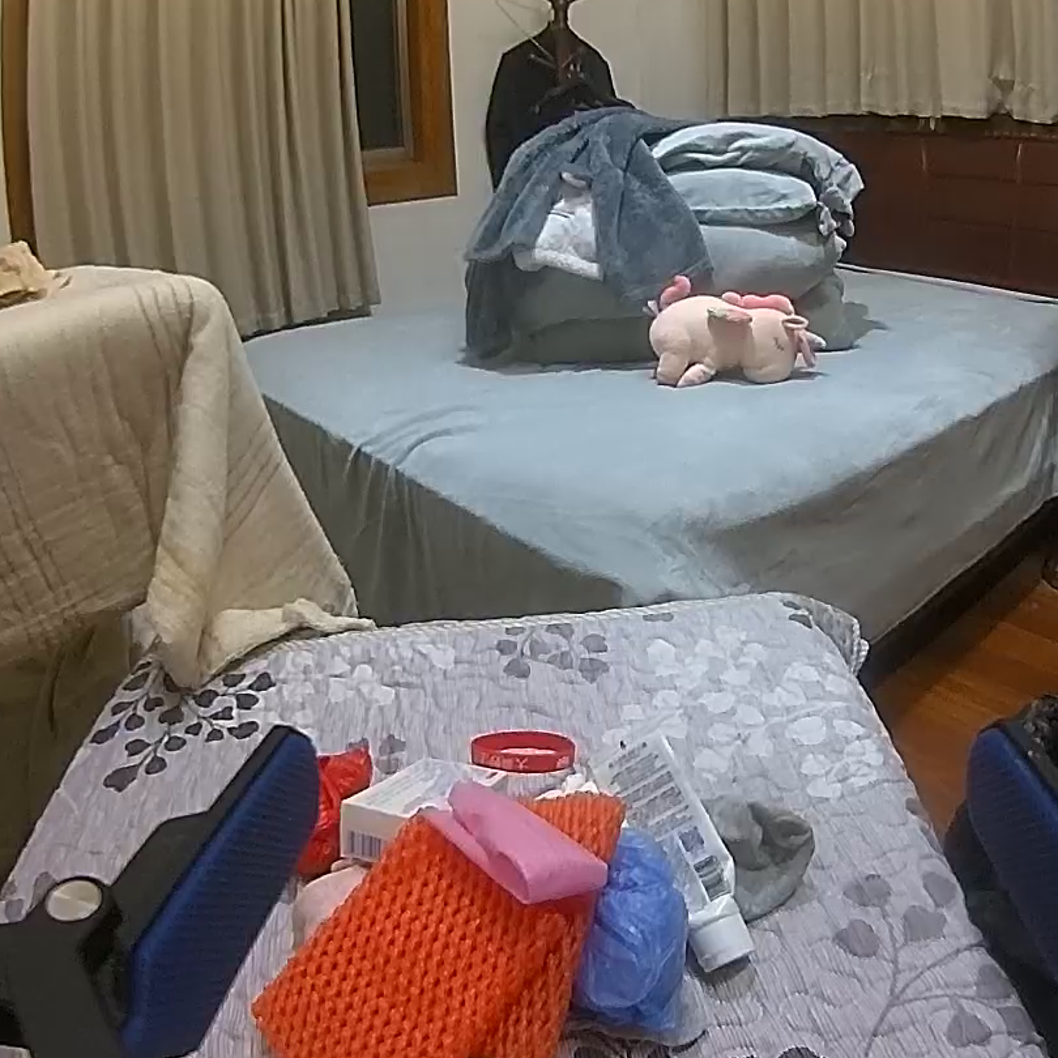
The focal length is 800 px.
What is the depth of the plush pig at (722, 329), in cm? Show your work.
Real size: about 28.4 cm
Edge pixels: (650, 332), (807, 327)
Size in pixels = sqrt((807 - 650)^2 + (332 - 327)^2) = 157 px
Depth = focal length * real size / size in pixels = 800 * 28.4 / 157 = 144.7 cm
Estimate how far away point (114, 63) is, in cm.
177.3
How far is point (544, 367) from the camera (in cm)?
164.1
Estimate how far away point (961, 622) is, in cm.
147.8
